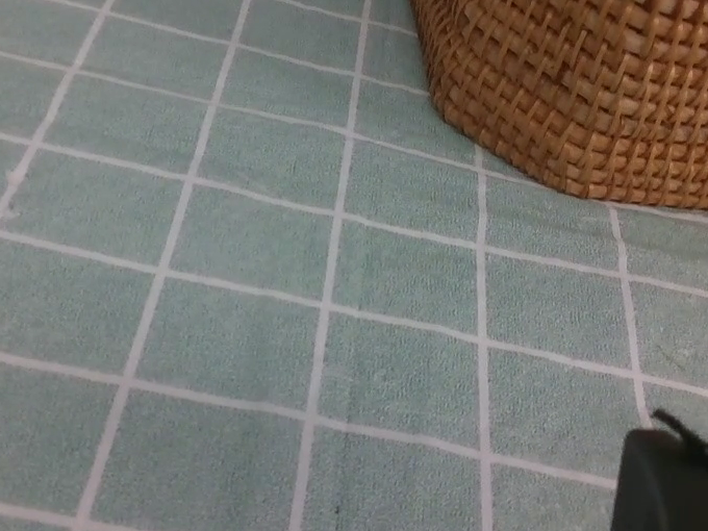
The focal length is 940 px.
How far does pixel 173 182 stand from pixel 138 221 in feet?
0.069

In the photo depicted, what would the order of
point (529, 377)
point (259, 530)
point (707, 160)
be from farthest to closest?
point (707, 160) → point (529, 377) → point (259, 530)

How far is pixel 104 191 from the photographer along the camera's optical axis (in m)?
0.282

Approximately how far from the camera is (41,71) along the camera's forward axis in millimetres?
314

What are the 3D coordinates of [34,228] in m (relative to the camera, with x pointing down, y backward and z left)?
(-0.010, -0.264, 0.090)

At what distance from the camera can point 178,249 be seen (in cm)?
27.2

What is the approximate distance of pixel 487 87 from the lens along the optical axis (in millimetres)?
329

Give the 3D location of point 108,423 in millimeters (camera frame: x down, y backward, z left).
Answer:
(38, -226, 59)

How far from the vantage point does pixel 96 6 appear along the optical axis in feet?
1.140

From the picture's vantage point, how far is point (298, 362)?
0.253 meters

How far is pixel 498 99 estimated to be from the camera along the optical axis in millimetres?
326

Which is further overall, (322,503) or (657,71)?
(657,71)

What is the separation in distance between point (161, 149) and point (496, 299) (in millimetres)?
116

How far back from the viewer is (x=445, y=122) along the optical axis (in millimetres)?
347

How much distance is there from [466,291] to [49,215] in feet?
0.412

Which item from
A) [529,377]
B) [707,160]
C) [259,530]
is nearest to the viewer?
[259,530]

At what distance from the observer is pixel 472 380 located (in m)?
0.263

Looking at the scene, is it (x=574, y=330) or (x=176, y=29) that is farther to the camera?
(x=176, y=29)

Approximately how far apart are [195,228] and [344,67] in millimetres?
111

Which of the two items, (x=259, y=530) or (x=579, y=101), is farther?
(x=579, y=101)

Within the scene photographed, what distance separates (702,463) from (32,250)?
0.202 m

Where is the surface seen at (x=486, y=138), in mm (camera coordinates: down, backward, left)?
(-45, -337, -47)

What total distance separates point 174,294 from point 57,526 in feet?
0.246
